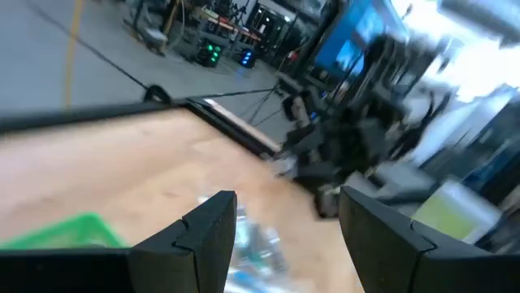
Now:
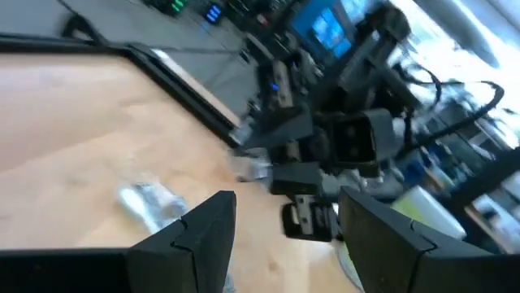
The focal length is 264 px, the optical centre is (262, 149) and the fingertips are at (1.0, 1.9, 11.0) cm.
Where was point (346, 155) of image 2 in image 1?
[351, 153]
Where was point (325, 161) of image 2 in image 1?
[337, 160]
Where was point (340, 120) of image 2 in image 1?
[346, 130]
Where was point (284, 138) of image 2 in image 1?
[303, 145]
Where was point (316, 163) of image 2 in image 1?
[329, 161]
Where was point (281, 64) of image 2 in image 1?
[298, 98]
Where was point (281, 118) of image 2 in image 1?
[302, 134]
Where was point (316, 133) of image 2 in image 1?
[326, 141]
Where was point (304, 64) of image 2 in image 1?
[312, 94]
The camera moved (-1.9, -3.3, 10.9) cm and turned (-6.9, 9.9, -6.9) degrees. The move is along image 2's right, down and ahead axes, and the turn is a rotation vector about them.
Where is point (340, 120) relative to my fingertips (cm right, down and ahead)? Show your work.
Same point in image 1: (346, 130)
Lens distortion: small
Corrected for the turn = (346, 130) rotated by (6.9, -9.9, 6.9) degrees = (302, 106)
Disparity in x = 302 − 340 = -38 px
Pixels from centre = 302 − 262 = 40 px
Depth = (focal length × move right − pixels from centre × move ahead) / disparity = (264 × (-1.9) − 40 × 10.9) / (-38) = (-501.6 − 436) / (-38) = -937.6 / (-38) = 24.7 cm
Right of the camera = (x − centre x) × depth / focal length = (340 − 262) × 24.7 / 264 = 7.3 cm
Down from the camera = (y − centre y) × depth / focal length = (120 − 149) × 24.7 / 264 = -2.7 cm
Offset = (right, down, depth) − fingertips = (7.3, -2.7, 24.7) − (1.0, 1.9, 11.0) = (6.3, -4.6, 13.7) cm
Between the fingers? no
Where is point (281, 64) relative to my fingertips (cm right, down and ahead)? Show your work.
Same point in image 1: (298, 98)
Lens distortion: small
Corrected for the turn = (298, 98) rotated by (6.9, -9.9, 6.9) degrees = (261, 67)
Disparity in x = 261 − 281 = -20 px
Pixels from centre = 261 − 262 = -1 px
Depth = (focal length × move right − pixels from centre × move ahead) / disparity = (264 × (-1.9) − (-1) × 10.9) / (-20) = (-501.6 − (-10.9)) / (-20) = -490.7 / (-20) = 24.5 cm
Right of the camera = (x − centre x) × depth / focal length = (281 − 262) × 24.5 / 264 = 1.8 cm
Down from the camera = (y − centre y) × depth / focal length = (64 − 149) × 24.5 / 264 = -7.9 cm
Offset = (right, down, depth) − fingertips = (1.8, -7.9, 24.5) − (1.0, 1.9, 11.0) = (0.8, -9.8, 13.5) cm
Between the fingers? no
